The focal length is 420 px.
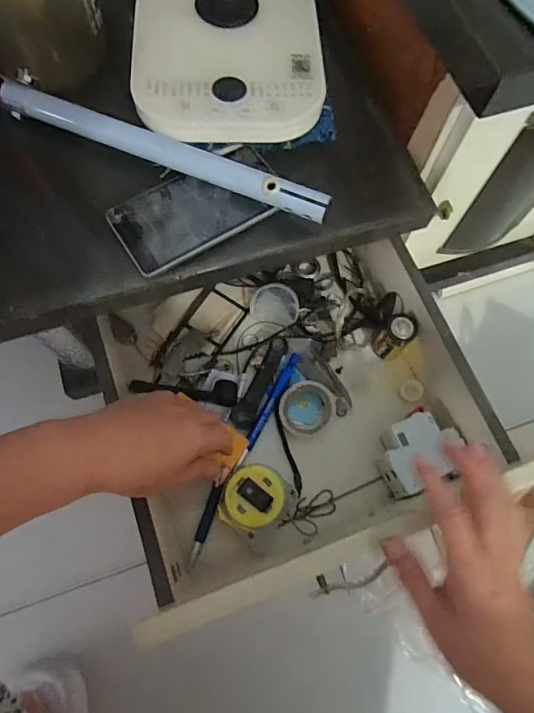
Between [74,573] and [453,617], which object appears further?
[74,573]

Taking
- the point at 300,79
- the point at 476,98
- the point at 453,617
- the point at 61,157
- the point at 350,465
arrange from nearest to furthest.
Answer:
the point at 453,617 < the point at 476,98 < the point at 300,79 < the point at 350,465 < the point at 61,157

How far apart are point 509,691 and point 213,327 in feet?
1.251

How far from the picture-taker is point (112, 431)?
28.7 centimetres

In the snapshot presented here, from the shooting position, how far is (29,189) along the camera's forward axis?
21.79 inches

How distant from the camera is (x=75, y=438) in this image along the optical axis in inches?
10.72

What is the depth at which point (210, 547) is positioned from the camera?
391mm

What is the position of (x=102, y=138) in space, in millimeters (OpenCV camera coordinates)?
(-139, -181, 361)

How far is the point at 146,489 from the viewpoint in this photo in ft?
0.957

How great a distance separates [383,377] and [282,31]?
1.119 feet

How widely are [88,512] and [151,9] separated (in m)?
0.602

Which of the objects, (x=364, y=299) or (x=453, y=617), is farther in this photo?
(x=364, y=299)

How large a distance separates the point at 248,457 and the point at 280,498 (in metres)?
0.055

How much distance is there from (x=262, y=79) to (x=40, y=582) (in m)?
0.646

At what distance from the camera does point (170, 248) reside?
337 millimetres

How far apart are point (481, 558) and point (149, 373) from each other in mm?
351

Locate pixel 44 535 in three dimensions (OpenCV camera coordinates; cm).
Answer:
(-31.2, 25.2, 56.8)

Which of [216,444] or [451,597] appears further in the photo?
[216,444]

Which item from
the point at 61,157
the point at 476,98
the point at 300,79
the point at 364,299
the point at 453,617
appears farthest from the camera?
the point at 61,157

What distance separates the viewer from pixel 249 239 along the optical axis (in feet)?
1.185

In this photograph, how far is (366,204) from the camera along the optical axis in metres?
0.424

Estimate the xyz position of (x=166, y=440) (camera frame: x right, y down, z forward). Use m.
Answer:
(-0.073, 0.062, 0.302)

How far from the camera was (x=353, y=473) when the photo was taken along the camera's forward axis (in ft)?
1.413
